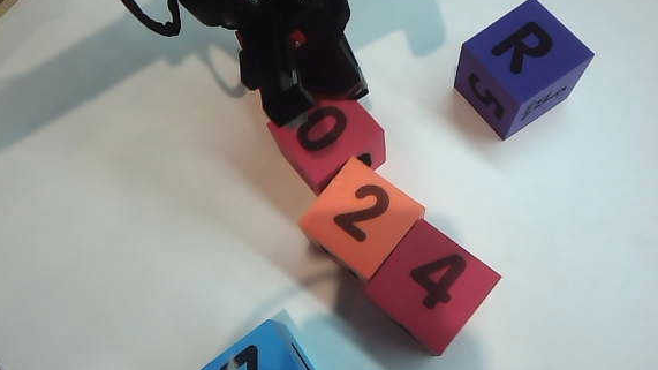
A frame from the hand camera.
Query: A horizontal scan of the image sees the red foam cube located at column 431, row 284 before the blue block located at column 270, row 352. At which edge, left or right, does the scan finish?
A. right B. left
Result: B. left
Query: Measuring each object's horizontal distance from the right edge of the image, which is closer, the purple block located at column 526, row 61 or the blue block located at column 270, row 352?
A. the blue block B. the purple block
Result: B. the purple block
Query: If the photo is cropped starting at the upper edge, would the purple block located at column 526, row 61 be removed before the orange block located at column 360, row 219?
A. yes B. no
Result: A. yes
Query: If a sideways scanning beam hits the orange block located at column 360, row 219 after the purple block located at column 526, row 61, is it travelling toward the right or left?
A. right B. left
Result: B. left
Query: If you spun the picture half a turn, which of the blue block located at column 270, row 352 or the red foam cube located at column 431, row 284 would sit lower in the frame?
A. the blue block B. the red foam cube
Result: B. the red foam cube
